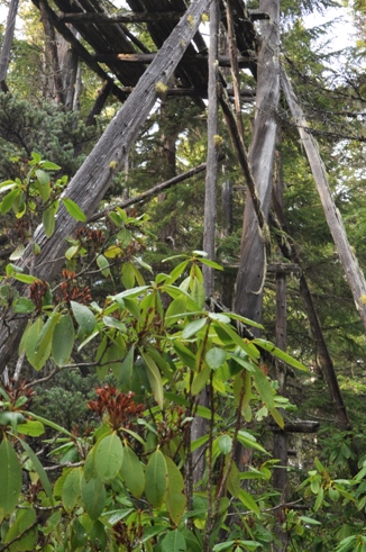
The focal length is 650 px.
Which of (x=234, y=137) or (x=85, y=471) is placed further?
(x=234, y=137)

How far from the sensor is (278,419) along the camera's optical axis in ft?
6.45

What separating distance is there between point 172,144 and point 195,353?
30.4 feet

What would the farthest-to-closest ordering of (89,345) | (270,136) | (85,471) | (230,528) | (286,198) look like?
(286,198) → (270,136) → (89,345) → (230,528) → (85,471)

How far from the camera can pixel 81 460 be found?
208 centimetres

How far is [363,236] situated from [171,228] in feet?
12.0

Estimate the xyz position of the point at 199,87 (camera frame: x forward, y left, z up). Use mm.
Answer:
(7619, -187, 2194)

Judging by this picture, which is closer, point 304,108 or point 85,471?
point 85,471

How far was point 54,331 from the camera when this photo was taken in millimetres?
1943

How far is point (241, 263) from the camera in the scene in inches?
199

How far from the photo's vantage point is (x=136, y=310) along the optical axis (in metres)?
1.87

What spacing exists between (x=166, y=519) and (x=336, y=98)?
19.9 ft

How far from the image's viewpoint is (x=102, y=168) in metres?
4.32

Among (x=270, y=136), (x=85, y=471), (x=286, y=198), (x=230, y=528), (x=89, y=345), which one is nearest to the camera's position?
(x=85, y=471)

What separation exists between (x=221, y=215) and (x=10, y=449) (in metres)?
8.94

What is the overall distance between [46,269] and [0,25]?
11.4 m

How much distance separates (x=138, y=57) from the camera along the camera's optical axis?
7124 mm

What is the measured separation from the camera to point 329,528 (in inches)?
246

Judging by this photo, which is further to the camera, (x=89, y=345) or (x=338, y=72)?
(x=338, y=72)

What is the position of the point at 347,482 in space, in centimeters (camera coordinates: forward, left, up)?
(343, -87, -109)

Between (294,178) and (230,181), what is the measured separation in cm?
367

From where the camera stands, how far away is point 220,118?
10190 millimetres

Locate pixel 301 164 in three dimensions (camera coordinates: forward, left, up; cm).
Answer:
(1187, -214, 201)
